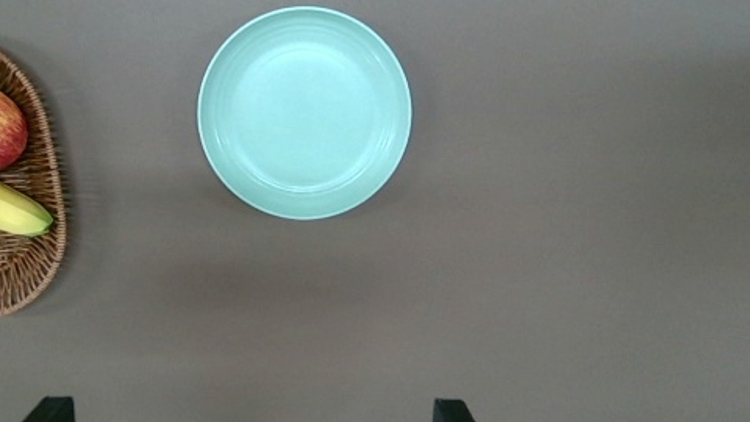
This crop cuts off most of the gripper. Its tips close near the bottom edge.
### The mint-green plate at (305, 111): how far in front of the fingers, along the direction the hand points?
425 mm forward.

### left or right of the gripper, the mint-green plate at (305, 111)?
Right for the mint-green plate at (305, 111).

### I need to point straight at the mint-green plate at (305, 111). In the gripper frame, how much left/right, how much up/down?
Move the gripper 21 mm right and 94 mm up.

